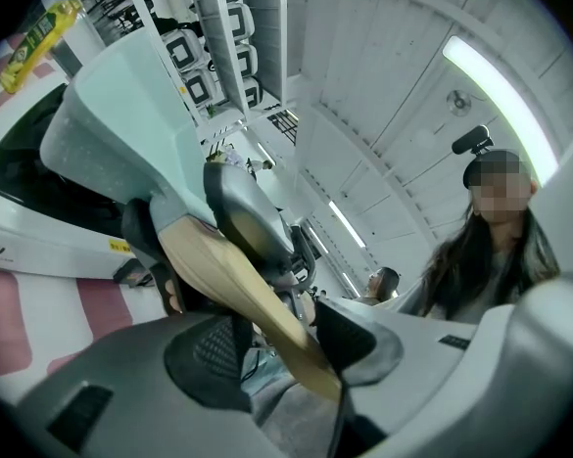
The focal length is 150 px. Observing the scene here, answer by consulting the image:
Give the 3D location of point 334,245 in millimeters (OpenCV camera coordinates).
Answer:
(1569, 531, 4696)

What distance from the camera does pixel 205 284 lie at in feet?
0.26

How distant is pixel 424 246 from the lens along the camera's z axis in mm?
1722

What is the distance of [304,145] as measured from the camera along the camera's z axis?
120.51 inches

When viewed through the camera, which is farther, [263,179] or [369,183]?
[263,179]

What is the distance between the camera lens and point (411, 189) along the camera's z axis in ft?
5.34

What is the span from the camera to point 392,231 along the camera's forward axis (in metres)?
2.41

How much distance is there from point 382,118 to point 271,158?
351.6cm

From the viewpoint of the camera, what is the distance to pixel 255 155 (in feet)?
14.50

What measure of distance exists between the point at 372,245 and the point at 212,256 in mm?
3799

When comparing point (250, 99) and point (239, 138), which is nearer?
point (250, 99)

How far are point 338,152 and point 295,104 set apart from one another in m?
1.43

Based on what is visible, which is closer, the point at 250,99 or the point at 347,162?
the point at 250,99

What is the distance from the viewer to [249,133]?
175.57 inches

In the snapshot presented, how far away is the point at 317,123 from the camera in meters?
2.41

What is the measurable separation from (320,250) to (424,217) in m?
3.36

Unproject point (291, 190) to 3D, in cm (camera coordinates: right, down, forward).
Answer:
(15.0, -120.0, 449.1)

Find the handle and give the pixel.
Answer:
[253,291]
